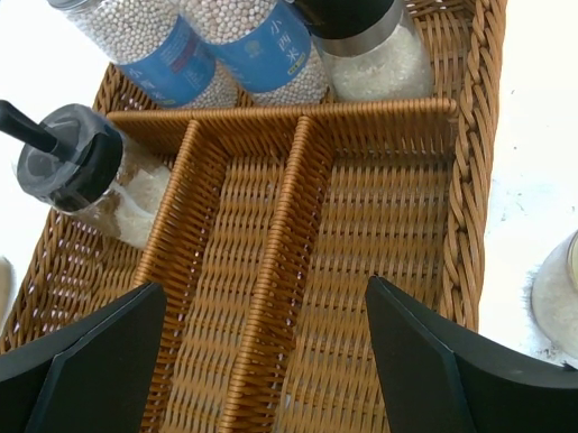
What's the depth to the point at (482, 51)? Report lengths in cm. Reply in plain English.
Estimated at 23 cm.
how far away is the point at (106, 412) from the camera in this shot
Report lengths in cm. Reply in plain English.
It's about 10 cm away.
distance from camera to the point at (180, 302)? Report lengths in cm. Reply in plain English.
Roughly 30 cm from the viewpoint.
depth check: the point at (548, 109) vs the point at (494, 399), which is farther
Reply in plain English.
It's the point at (548, 109).
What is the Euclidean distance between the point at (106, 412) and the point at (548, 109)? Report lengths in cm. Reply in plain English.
roughly 29 cm
